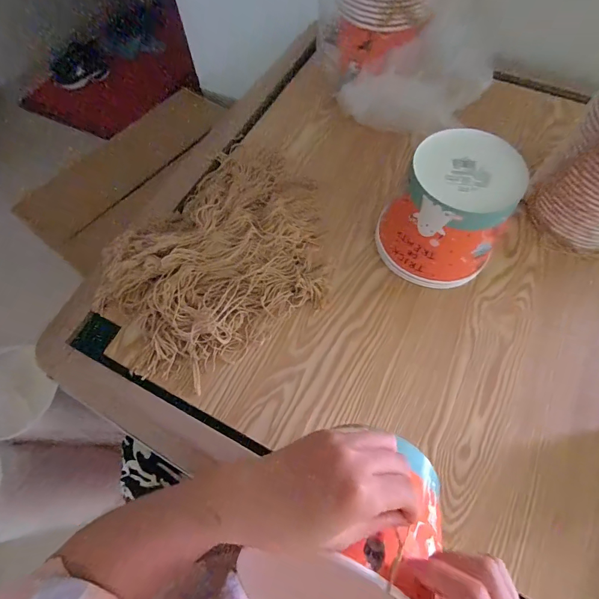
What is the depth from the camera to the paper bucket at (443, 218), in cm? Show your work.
Opposite edges: (491, 133), (411, 282)
Actual size across the view ≈ 22.4 cm
Size in pixels = √((491 − 411)² + (282 − 133)²) = 169 px
Focal length ≈ 360 px
Depth = focal length × actual size / size in pixels = 360 × 22.4 / 169 = 47.7 cm
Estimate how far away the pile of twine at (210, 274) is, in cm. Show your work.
Opposite edges: (125, 342), (315, 199)
Actual size across the view ≈ 34.1 cm
Size in pixels = √((315 − 125)² + (342 − 199)²) = 238 px
Depth = focal length × actual size / size in pixels = 360 × 34.1 / 238 = 51.6 cm
